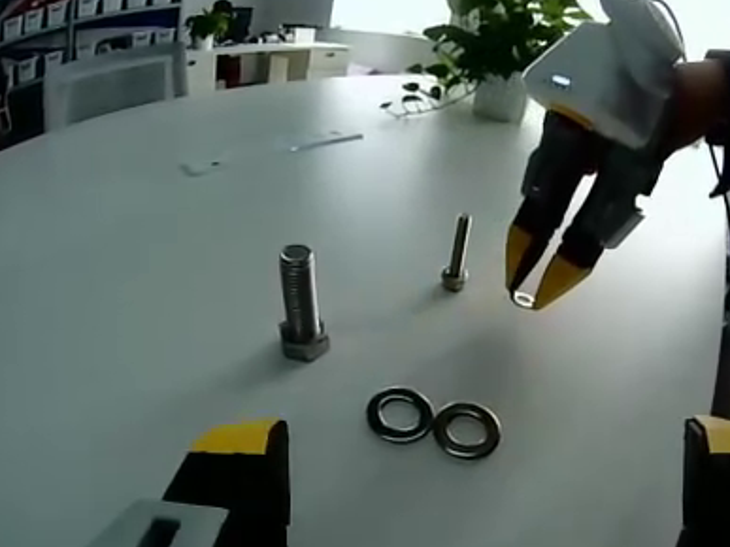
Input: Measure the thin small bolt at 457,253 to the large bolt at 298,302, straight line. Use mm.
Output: Approx. 130 millimeters
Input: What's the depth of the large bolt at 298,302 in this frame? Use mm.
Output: Approx. 223 millimeters
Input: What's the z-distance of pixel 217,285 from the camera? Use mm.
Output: Approx. 297 millimeters
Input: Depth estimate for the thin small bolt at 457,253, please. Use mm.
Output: Approx. 292 millimeters
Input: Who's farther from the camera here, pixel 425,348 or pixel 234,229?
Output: Pixel 234,229
